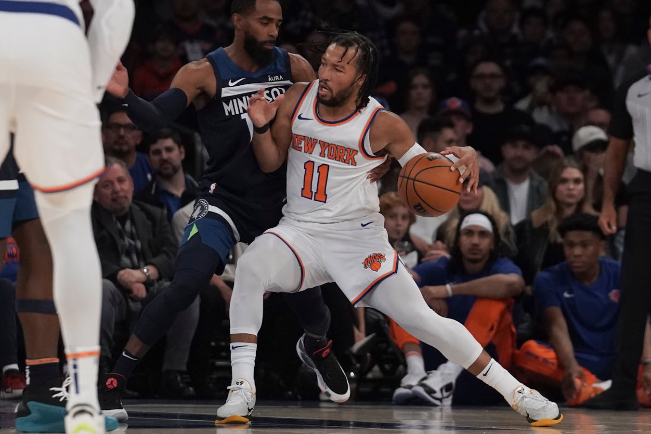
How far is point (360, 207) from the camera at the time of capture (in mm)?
9876

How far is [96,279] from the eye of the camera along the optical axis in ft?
19.3

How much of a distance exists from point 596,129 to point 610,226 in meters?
4.35

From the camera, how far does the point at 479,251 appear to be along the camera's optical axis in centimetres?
1385

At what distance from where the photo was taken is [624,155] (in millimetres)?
12883

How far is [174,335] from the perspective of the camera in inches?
527

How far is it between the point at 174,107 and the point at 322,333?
1719 millimetres

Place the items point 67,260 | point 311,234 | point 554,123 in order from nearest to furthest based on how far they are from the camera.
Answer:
1. point 67,260
2. point 311,234
3. point 554,123

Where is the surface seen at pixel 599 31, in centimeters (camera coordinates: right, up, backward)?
(322, 218, -2284)

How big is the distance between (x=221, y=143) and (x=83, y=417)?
483 cm

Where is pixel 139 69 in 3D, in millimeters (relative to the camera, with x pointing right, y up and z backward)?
(-1721, 1363, -17998)

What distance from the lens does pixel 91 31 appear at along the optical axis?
6211 millimetres

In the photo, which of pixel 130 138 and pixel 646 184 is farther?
pixel 130 138

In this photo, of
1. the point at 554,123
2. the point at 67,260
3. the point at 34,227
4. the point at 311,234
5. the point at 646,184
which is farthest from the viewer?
the point at 554,123

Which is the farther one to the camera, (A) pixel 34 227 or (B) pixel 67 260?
(A) pixel 34 227

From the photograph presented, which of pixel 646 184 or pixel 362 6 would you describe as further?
pixel 362 6

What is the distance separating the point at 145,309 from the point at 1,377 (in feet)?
12.9

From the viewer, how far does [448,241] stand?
48.0ft

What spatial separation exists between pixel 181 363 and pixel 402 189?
13.7 ft

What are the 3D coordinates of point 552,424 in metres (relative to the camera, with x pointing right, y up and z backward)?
(1.11, -1.02, -9.54)

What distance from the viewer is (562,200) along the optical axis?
15068mm

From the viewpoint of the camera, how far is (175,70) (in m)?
18.0

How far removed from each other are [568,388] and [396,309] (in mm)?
3980
